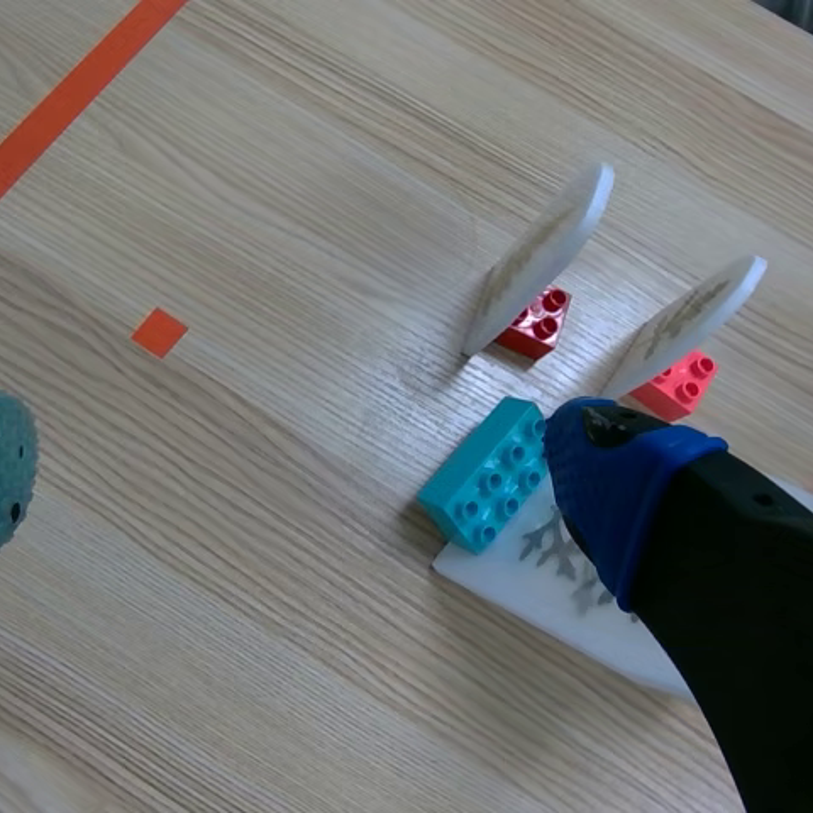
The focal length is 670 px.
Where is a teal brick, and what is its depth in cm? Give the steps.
Position in the image: (483, 483)
Edge pixels: (442, 531), (541, 417)
Size in pixels = √((541 - 442)² + (531 - 417)²) = 151 px
Physical size ≈ 6.6 cm
Distance from the camera = focal length × physical size / size in pixels = 670 × 6.6 / 151 = 29.3 cm
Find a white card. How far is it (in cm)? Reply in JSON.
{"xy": [551, 244], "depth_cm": 25.8}
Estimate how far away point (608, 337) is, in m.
0.349
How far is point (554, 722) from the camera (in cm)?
29.4
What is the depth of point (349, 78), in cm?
37.3
